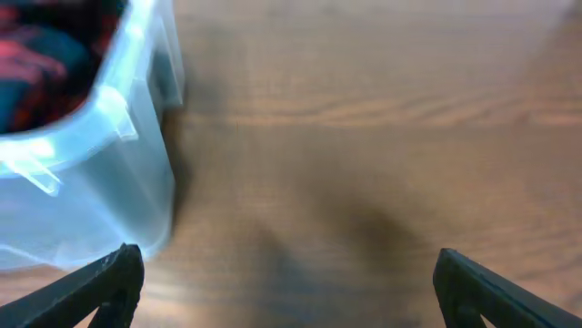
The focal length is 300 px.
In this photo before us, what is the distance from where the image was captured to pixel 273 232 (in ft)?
0.752

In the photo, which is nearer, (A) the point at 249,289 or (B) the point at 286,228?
(A) the point at 249,289

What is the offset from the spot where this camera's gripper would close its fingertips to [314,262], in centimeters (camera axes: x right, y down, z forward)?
(1.9, 3.8, 12.0)

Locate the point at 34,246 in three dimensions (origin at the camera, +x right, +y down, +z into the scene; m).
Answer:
(-0.158, 0.052, 0.182)

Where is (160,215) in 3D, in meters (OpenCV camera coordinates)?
(-0.089, 0.037, 0.205)

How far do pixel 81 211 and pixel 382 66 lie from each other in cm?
35.3

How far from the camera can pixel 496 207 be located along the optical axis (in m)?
0.246

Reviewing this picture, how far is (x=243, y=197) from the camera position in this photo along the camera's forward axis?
25.0cm

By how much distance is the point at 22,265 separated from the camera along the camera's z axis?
0.208m

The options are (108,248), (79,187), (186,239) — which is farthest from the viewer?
(186,239)

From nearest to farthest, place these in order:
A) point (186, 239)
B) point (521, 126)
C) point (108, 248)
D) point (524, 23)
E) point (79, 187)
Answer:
point (79, 187) → point (108, 248) → point (186, 239) → point (521, 126) → point (524, 23)

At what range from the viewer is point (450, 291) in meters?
0.086

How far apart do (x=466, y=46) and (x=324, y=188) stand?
323 millimetres

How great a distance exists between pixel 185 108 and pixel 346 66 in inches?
8.05

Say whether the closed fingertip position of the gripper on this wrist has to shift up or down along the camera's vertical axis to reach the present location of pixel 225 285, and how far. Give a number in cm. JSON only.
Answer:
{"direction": "down", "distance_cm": 5.0}

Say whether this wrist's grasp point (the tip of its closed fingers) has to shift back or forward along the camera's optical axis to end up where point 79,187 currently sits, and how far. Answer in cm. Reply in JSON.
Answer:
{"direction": "forward", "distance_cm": 4.3}

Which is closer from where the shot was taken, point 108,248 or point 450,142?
point 108,248

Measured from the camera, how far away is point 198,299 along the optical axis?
19.8 cm

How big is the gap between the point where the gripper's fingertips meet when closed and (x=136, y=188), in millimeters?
114

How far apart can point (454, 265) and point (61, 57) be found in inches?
8.39

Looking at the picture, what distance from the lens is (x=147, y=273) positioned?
20.8 cm

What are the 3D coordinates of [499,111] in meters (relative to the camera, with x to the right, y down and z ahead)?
(0.234, -0.056, 0.323)

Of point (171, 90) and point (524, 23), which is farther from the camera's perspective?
point (524, 23)

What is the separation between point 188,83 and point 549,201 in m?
0.378

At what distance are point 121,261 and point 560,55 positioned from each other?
0.551m

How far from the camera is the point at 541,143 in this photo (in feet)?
0.963

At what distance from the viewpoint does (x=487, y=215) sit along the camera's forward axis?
241 mm
